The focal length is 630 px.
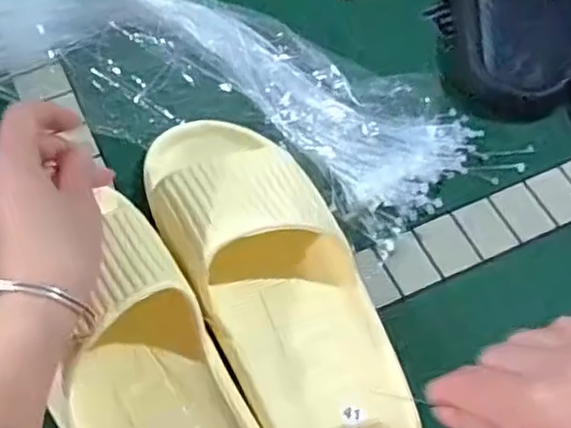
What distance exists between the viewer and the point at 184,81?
46.4 cm

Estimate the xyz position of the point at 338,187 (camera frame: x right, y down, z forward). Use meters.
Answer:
(0.034, -0.018, 0.430)

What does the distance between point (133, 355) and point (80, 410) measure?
4.2 centimetres

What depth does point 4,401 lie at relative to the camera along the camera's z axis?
242 millimetres

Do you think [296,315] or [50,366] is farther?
[296,315]

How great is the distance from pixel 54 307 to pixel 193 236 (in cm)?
9.8

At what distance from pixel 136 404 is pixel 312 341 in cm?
11.0

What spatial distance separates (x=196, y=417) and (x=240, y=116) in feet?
0.705

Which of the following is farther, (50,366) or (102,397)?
(102,397)

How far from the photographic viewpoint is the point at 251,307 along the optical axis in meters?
0.383

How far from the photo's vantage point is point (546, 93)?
0.485m

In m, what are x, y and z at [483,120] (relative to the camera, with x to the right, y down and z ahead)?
(0.142, -0.068, 0.479)

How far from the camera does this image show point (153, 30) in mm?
473

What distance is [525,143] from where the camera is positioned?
18.74 inches

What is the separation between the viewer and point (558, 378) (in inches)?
9.28

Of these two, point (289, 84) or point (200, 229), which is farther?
point (289, 84)

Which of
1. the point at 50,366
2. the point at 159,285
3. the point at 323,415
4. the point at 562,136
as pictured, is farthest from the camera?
the point at 562,136

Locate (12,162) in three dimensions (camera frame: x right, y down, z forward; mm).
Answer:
(-133, -25, 292)

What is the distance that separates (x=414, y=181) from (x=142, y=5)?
245mm

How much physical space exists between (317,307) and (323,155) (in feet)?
0.360

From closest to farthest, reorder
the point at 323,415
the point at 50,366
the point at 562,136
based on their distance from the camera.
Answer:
the point at 50,366 < the point at 323,415 < the point at 562,136

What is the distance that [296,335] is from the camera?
0.380 m

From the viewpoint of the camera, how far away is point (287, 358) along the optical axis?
0.375 m
